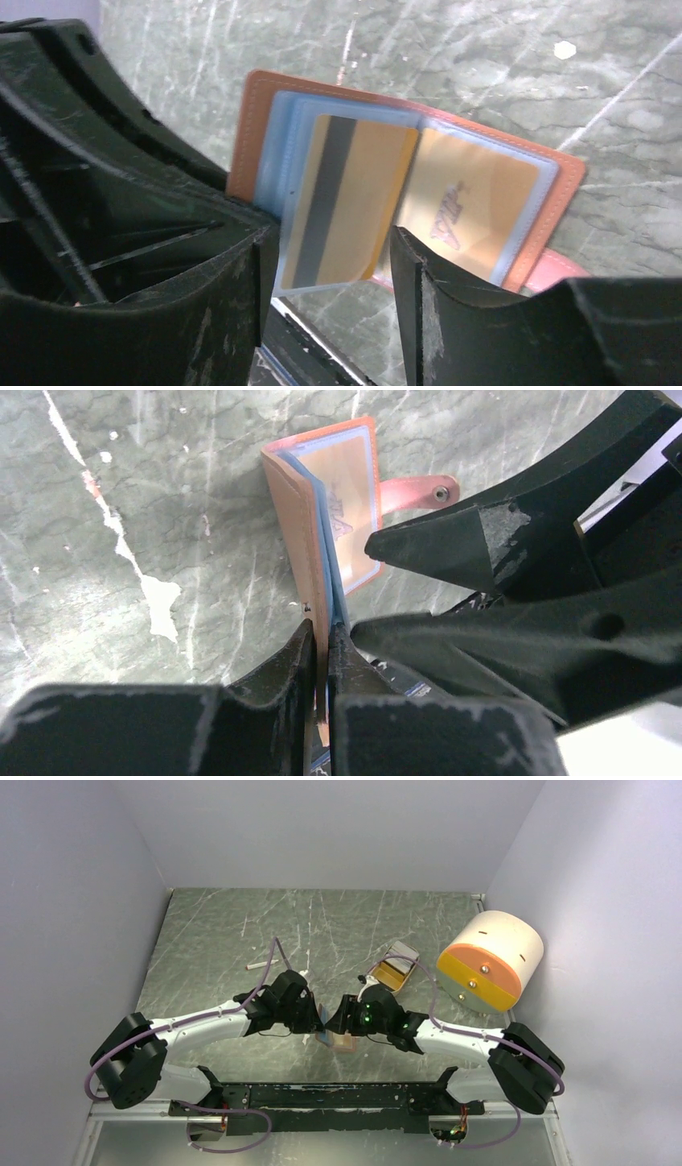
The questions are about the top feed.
[request] The orange-yellow card at [378, 193]: less than 3 inches from camera? Return a boolean.
[reply] False
[request] Please estimate how far the card holder at [251, 128] lies from the orange-yellow card at [378, 193]. Tell me briefly.
[reply] Between the card holder at [251, 128] and the orange-yellow card at [378, 193], the distance is 2.9 inches.
[request] What's the depth to the card holder at [251, 128]? Tell me briefly.
[reply] The estimated depth of the card holder at [251, 128] from the camera is 5.4 inches.
